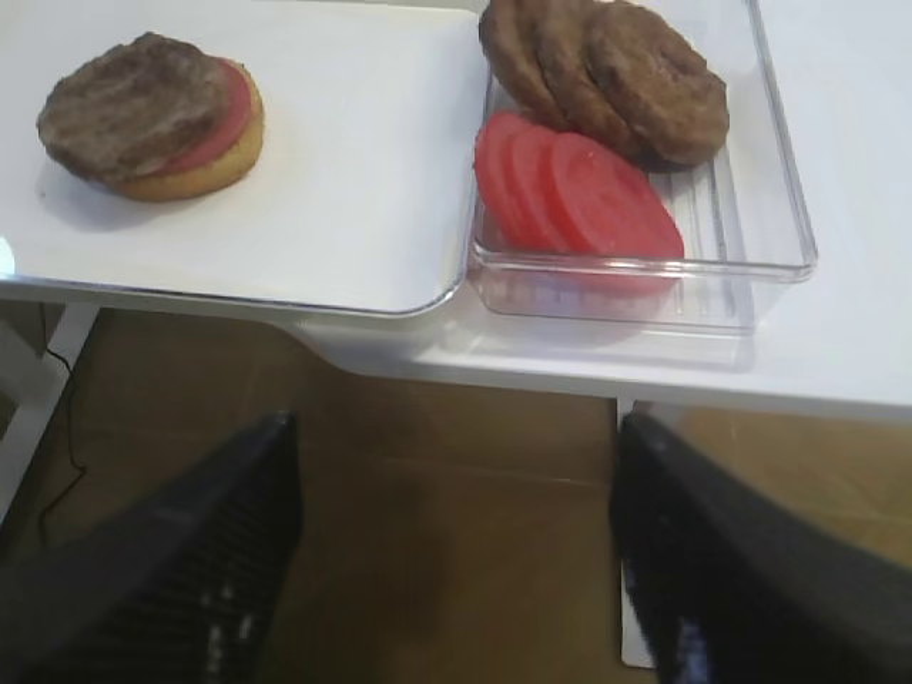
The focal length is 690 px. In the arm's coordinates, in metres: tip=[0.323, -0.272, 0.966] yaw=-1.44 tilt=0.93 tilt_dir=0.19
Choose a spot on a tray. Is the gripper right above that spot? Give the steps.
Tray: pixel (738, 213)
Going straight down, the gripper lands at: (489, 609)
Gap right in the picture ≈ 0.126 m
Gap up in the picture ≈ 0.182 m
Picture right, in the arm's axes = (cos(yaw), sin(yaw)) = (cos(-1.44), sin(-1.44)) = (0.130, -0.991)
Picture up, in the arm's axes = (-sin(yaw), cos(yaw)) = (0.991, 0.130)
Move = gap right * picture right + gap up * picture up = 0.126 * (0.130, -0.991) + 0.182 * (0.991, 0.130) = (0.197, -0.101) m
New position = tip + move = (0.323, -0.272) + (0.197, -0.101) = (0.520, -0.373) m
Distance to move = sqrt(0.197^2 + (-0.101)^2) = 0.221 m
Lined up (within 0.02 m)? 0.221 >= 0.02, so no
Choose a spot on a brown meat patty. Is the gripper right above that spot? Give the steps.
Brown meat patty: pixel (647, 70)
Going straight down, the gripper lands at: (489, 609)
Gap right in the picture ≈ 0.080 m
Gap up in the picture ≈ 0.224 m
Picture right, in the arm's axes = (cos(yaw), sin(yaw)) = (cos(-1.44), sin(-1.44)) = (0.130, -0.991)
Picture up, in the arm's axes = (-sin(yaw), cos(yaw)) = (0.991, 0.130)
Move = gap right * picture right + gap up * picture up = 0.080 * (0.130, -0.991) + 0.224 * (0.991, 0.130) = (0.232, -0.050) m
New position = tip + move = (0.323, -0.272) + (0.232, -0.050) = (0.555, -0.322) m
Distance to move = sqrt(0.232^2 + (-0.050)^2) = 0.237 m
Lined up (within 0.02 m)? 0.237 >= 0.02, so no
